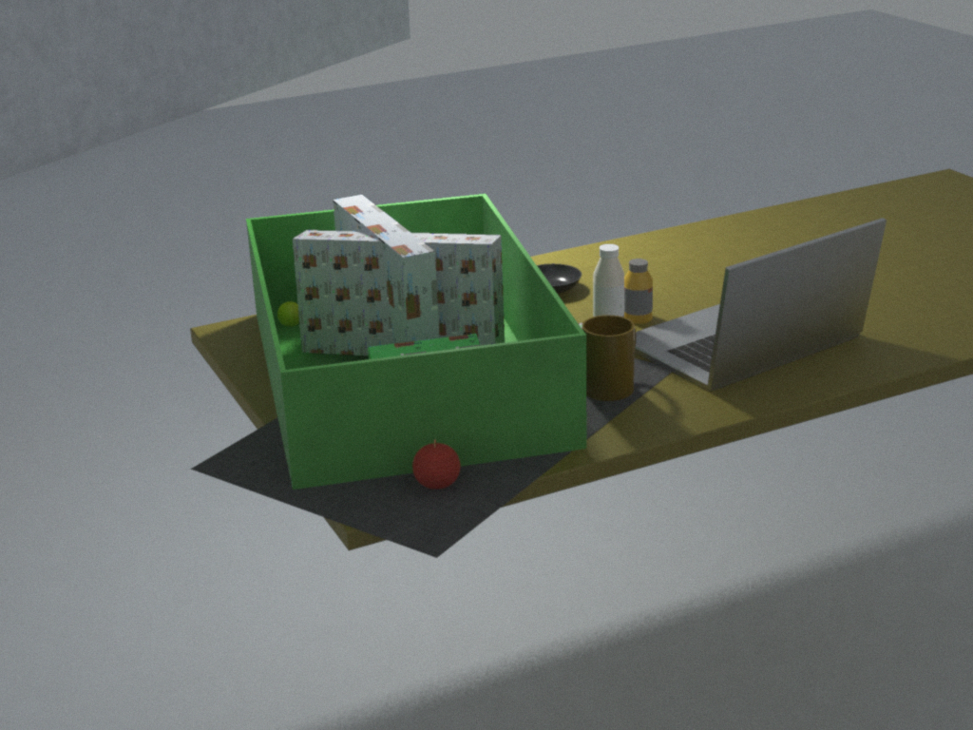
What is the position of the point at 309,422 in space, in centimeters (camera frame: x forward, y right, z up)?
(185.0, -22.8, -7.4)

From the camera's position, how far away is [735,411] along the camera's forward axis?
6.717 ft

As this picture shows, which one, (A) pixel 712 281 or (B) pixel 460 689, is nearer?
(A) pixel 712 281

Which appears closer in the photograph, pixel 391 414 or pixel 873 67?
pixel 391 414

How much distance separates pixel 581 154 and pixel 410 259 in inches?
141.80

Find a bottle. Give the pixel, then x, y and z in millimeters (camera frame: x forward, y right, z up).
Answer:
[639,292], at (2309, 245, 117)

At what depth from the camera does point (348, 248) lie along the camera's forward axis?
2.166 m

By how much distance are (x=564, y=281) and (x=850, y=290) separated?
51.9cm

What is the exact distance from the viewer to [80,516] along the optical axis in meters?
3.252

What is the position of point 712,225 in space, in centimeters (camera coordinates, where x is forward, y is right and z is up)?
(273.5, 42.9, 26.4)

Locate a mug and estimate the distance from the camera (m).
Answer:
[609, 356], 2.056 m

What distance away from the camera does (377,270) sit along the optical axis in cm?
216.4

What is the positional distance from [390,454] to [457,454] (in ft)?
0.302

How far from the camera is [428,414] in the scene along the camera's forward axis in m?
1.884

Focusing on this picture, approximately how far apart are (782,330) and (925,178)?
992 millimetres

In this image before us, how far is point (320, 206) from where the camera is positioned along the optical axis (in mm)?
5131

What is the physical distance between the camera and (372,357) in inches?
80.12

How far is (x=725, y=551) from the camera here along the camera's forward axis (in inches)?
119.55

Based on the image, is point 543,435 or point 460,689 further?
point 460,689
